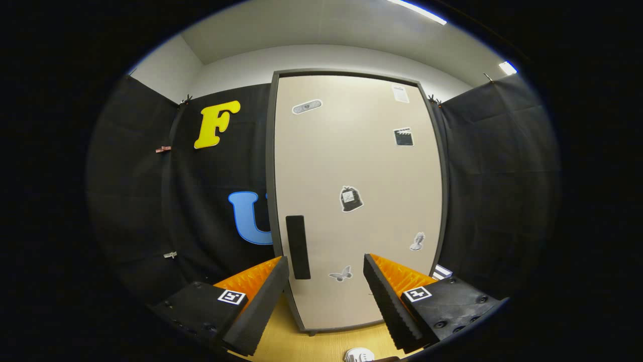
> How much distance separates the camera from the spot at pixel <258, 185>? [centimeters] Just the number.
73.4
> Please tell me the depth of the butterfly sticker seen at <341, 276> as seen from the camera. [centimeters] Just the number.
30.1
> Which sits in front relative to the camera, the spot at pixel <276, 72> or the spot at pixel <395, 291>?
spot at pixel <395, 291>
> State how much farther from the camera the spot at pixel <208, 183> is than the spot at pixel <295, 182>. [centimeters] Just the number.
38.8
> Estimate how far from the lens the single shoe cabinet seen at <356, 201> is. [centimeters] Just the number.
30.5
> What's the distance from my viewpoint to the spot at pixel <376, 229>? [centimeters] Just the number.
30.7
